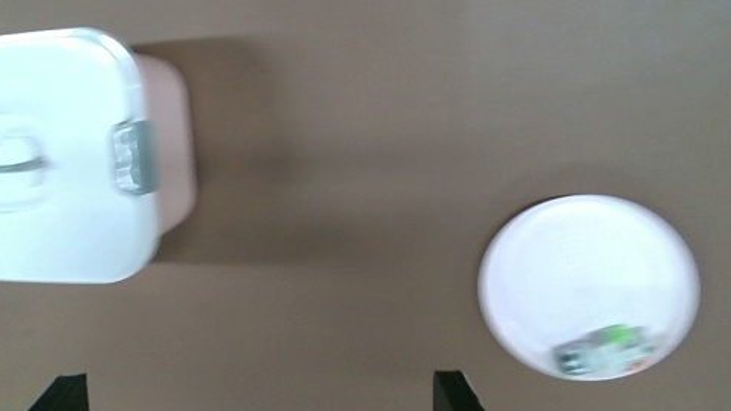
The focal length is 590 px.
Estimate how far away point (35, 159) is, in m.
0.548
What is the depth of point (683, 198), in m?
0.534
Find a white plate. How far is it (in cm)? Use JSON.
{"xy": [579, 266], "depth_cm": 56.3}
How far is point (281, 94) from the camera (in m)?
0.631
